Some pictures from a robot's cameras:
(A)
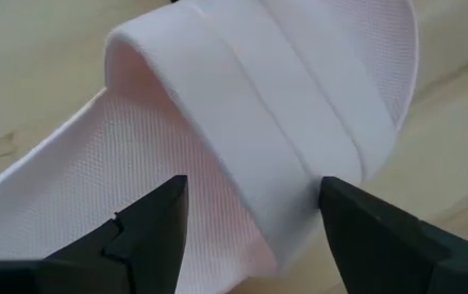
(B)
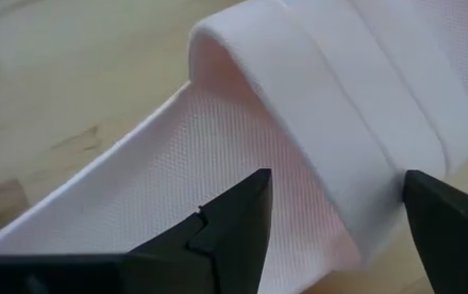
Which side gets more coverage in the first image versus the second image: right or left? right
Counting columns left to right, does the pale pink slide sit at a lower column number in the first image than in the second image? yes
